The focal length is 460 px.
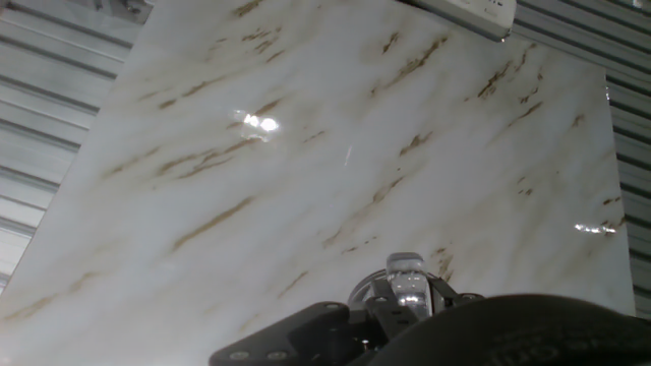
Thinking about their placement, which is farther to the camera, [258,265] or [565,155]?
[565,155]

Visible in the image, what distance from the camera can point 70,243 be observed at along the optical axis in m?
0.409

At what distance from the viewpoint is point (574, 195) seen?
0.557 meters

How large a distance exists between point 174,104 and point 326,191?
187mm

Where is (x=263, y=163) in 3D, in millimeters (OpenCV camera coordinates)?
(-72, -23, 484)

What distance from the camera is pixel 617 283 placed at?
51.6 centimetres

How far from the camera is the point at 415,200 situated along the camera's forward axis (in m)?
0.504

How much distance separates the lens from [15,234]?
0.404m

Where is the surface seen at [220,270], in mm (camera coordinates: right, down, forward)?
(-103, 79, 425)

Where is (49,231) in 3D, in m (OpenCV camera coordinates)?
(-0.251, 0.041, 0.410)

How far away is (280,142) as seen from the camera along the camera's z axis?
1.640ft

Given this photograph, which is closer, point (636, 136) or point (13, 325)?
point (13, 325)

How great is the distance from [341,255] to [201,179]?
159mm

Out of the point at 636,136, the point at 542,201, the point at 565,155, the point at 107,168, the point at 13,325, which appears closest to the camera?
the point at 13,325

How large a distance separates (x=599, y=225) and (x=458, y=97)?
0.226 m

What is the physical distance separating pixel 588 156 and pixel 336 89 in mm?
334

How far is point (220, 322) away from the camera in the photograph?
0.405 meters

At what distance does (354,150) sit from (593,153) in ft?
1.056

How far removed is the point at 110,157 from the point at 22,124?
9.1 centimetres

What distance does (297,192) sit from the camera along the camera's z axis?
47.7cm

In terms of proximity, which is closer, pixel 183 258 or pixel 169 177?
pixel 183 258

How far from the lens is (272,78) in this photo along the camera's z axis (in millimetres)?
535

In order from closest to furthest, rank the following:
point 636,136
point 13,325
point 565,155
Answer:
point 13,325, point 565,155, point 636,136
